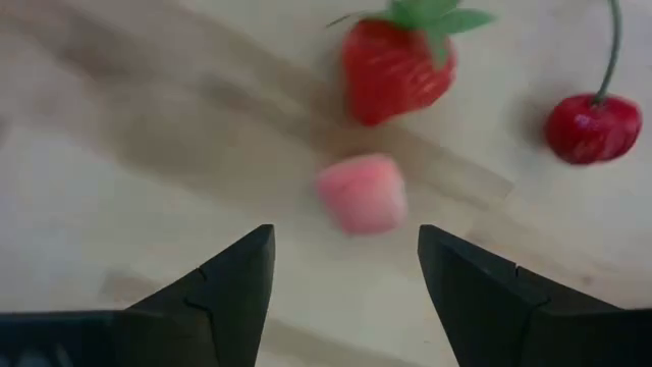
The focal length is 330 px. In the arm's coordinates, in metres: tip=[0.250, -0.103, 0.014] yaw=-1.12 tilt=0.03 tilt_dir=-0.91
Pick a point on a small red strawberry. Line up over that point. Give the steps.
Small red strawberry: at (399, 77)
Spot straight below the gripper: (355, 235)
Error right in the picture ~ 0.009 m
Error up in the picture ~ 0.051 m
Picture right, in the arm's axes = (cos(yaw), sin(yaw)) = (cos(-1.12), sin(-1.12)) = (0.436, -0.900)
Picture up, in the arm's axes = (-sin(yaw), cos(yaw)) = (0.900, 0.436)
Move = error right * picture right + error up * picture up = 0.009 * (0.436, -0.900) + 0.051 * (0.900, 0.436) = (0.050, 0.014) m
Goal = tip + move = (0.250, -0.103) + (0.050, 0.014) = (0.300, -0.089) m
Distance to move = sqrt(0.050**2 + 0.014**2) = 0.052 m
Lined up before moving (within 0.02 m)? 0.052 >= 0.02, so no
